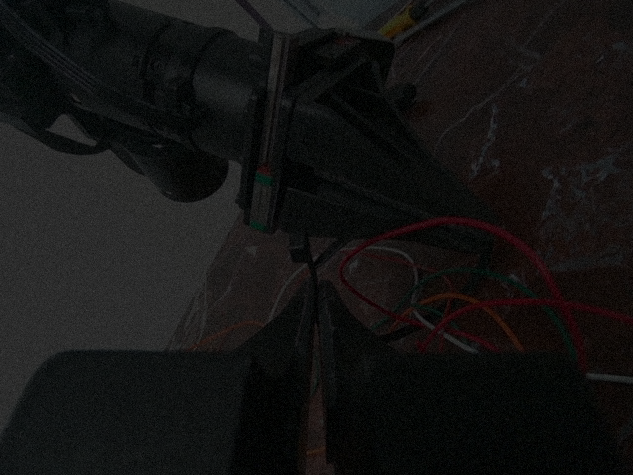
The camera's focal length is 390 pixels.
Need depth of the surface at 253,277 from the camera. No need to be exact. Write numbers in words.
four hundred twenty-seven millimetres

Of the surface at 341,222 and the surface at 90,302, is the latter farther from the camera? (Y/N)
Y

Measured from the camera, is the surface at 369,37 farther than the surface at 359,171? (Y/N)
Y

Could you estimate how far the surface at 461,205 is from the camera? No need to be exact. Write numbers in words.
one hundred thirty-four millimetres

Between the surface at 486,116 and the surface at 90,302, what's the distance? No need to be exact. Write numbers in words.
five hundred seventy-three millimetres

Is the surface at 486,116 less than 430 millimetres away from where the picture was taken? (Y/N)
Y

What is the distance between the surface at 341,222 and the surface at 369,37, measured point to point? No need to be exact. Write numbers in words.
one hundred twenty-nine millimetres

